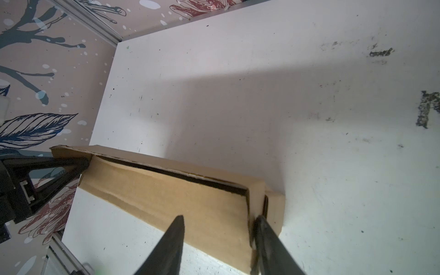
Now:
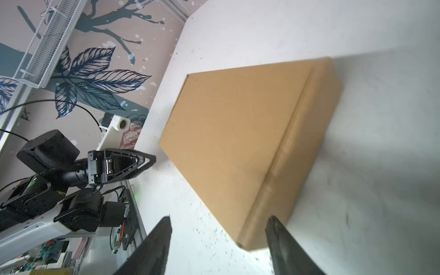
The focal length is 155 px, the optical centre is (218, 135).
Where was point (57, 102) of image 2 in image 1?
out of view
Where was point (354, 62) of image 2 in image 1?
[306, 179]
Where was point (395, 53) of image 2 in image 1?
[328, 181]
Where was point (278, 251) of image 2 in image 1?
on the gripper
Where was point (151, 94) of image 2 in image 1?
[82, 135]
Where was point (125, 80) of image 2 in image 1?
[36, 127]
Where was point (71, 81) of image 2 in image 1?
out of view
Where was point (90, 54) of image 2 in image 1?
out of view
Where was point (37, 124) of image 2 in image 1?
out of view
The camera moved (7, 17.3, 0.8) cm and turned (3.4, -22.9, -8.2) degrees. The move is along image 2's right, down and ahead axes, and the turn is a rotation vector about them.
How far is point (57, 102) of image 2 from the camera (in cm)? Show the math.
Match in image 1: out of view, so can't triangulate
Depth by eye: about 57.0 cm
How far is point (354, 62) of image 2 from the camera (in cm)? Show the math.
Match in image 1: (306, 179)
Lens distortion: small, but non-square pixels can throw off triangulation
Depth by eye: about 16.0 cm
